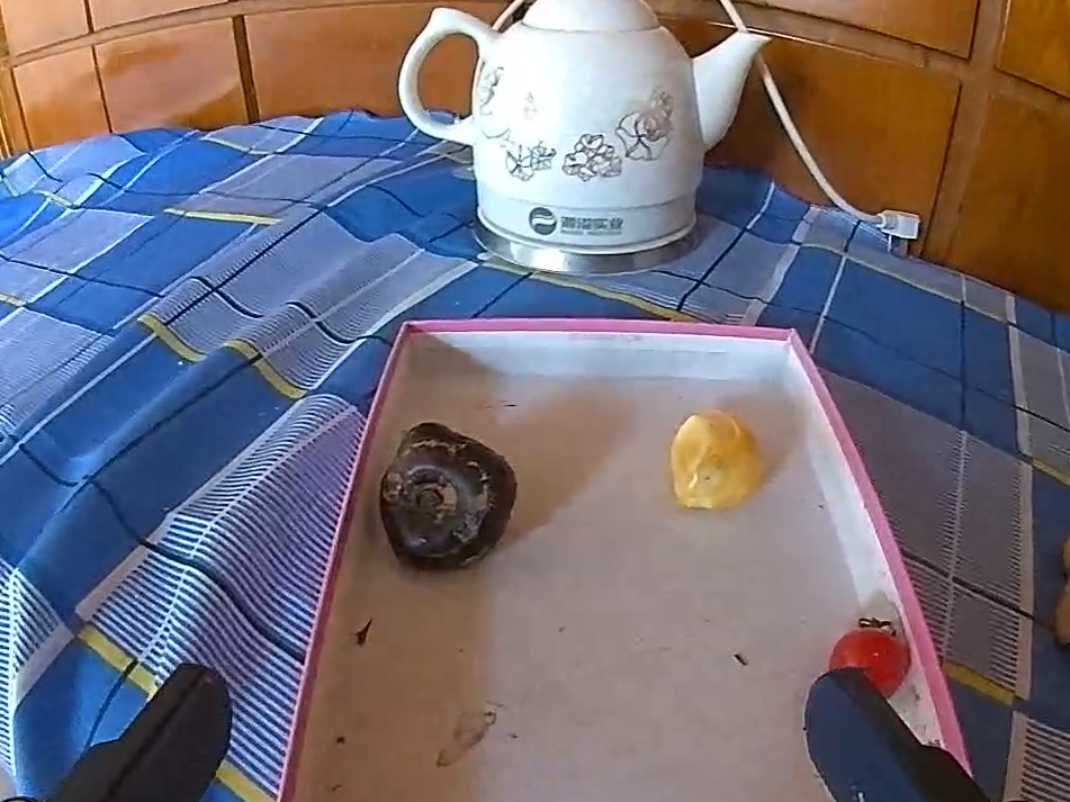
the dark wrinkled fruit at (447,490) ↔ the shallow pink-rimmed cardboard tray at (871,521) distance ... 15.3 centimetres
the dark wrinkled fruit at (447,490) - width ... 4.8 centimetres
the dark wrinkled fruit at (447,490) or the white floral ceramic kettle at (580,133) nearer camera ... the dark wrinkled fruit
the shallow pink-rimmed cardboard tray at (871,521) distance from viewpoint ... 22.7 centimetres
